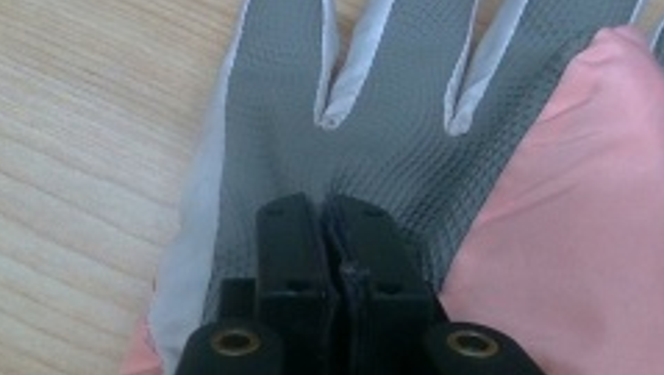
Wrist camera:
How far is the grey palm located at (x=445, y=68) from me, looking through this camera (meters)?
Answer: 0.118 meters
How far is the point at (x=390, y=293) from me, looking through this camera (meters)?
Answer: 0.078 meters
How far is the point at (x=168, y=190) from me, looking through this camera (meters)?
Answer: 0.140 meters
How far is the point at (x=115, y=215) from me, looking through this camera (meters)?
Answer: 0.136 meters
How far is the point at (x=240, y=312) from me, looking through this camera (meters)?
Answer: 0.079 meters
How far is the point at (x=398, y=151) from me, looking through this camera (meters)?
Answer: 0.113 meters
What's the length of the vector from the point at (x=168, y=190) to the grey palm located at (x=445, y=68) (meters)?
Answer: 0.068 meters
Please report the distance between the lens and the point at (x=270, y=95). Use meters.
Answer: 0.114 meters
